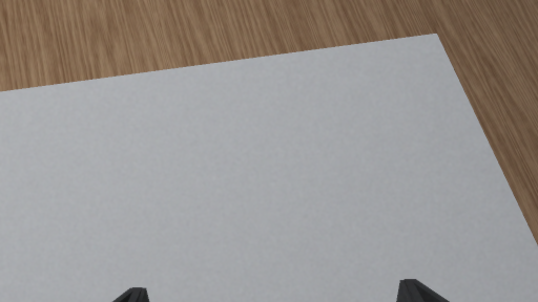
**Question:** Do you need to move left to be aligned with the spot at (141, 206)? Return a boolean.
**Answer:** true

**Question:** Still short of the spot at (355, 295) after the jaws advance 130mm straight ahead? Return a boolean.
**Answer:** false

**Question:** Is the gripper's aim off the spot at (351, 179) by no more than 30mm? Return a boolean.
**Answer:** false

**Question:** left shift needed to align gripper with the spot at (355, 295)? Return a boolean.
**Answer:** false

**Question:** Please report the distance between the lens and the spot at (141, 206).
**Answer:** The spot at (141, 206) sits about 237mm away.

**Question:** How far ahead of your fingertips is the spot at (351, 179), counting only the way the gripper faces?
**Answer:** 124mm along the approach axis.

